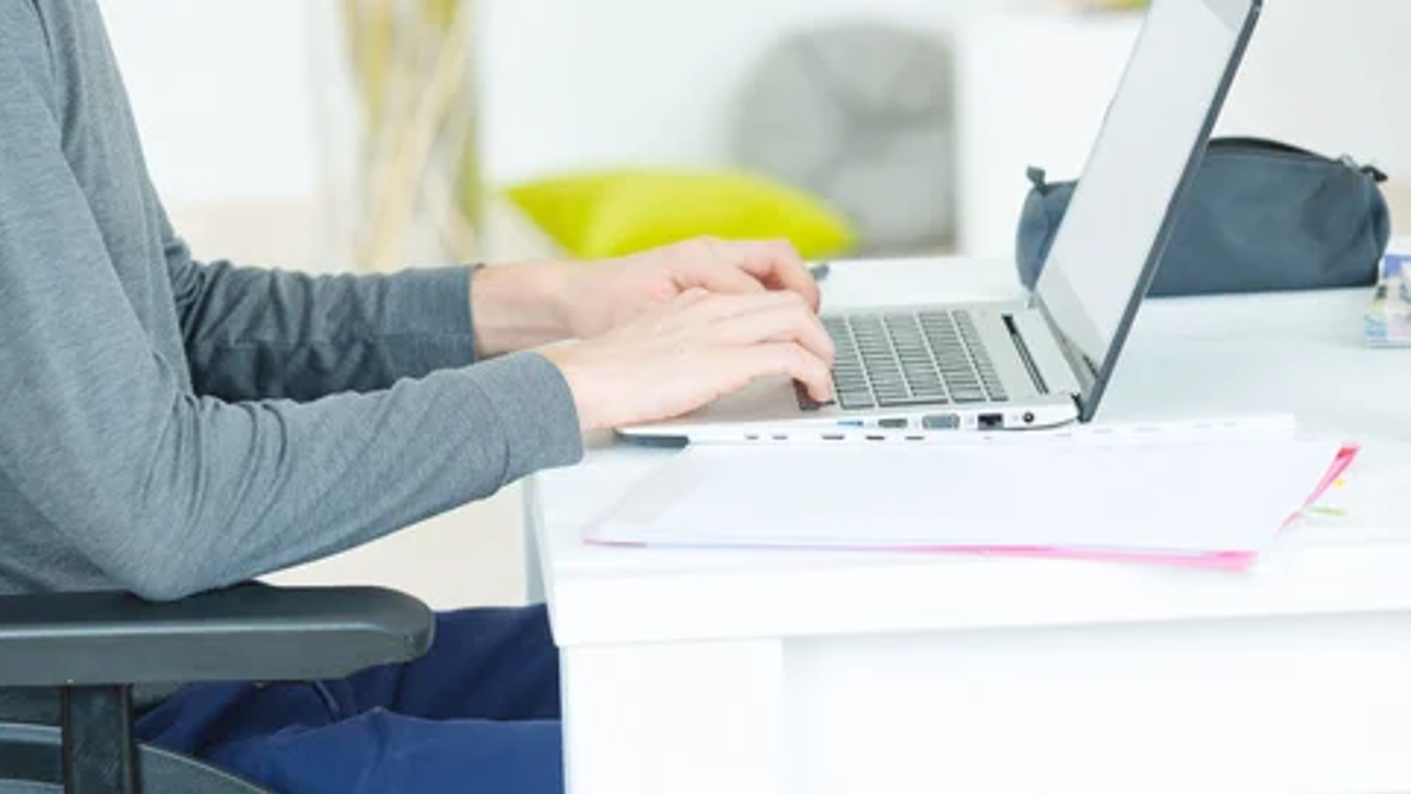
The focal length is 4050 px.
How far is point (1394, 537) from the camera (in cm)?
173.8
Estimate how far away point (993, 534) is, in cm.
174.9
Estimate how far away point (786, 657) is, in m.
1.752
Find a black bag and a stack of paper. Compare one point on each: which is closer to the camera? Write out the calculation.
Black bag: pixel (1248, 224), depth ≈ 235.2 cm
Stack of paper: pixel (987, 499), depth ≈ 181.8 cm
Depths: 181.8 < 235.2
Answer: stack of paper
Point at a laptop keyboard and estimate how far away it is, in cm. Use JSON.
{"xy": [908, 361], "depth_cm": 211.4}
